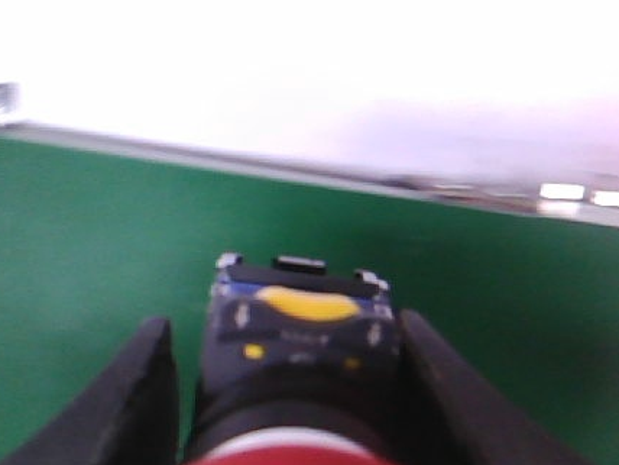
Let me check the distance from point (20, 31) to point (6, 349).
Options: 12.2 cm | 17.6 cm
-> 12.2 cm
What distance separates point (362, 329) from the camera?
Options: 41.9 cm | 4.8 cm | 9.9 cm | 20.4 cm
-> 9.9 cm
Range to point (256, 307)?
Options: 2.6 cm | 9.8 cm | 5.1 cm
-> 9.8 cm
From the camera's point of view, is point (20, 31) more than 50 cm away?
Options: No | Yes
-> No
